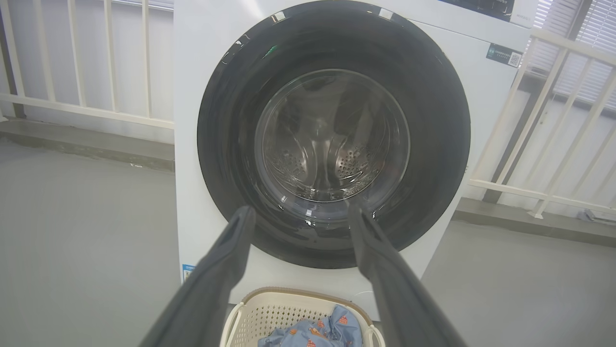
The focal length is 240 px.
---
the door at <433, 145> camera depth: 40.8 cm
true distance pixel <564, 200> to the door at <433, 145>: 154.3 cm
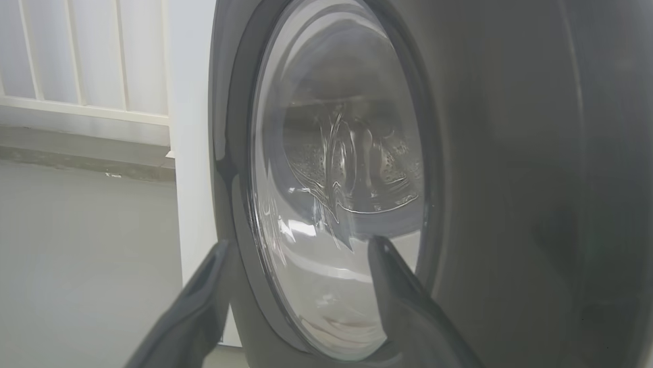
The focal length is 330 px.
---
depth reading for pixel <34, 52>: 113.8 cm
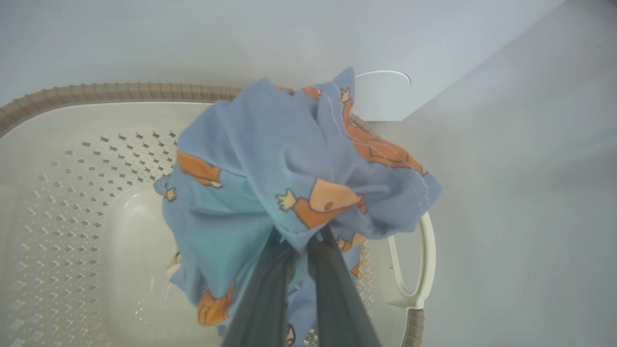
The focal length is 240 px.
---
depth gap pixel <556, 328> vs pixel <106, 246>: 15.2 cm
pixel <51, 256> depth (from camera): 16.2 cm
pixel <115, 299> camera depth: 22.0 cm
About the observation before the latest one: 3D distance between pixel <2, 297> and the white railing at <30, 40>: 95.9 cm
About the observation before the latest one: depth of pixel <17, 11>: 107.3 cm
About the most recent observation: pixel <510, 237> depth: 41.1 cm
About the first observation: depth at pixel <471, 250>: 105.6 cm
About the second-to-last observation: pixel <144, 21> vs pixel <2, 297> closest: pixel <2, 297>
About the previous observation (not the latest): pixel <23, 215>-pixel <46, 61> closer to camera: pixel <23, 215>
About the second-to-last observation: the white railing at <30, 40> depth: 111.6 cm
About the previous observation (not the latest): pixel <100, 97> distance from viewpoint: 122.9 cm
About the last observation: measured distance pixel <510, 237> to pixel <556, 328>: 16.3 cm
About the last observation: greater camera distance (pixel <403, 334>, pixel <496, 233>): pixel <496, 233>
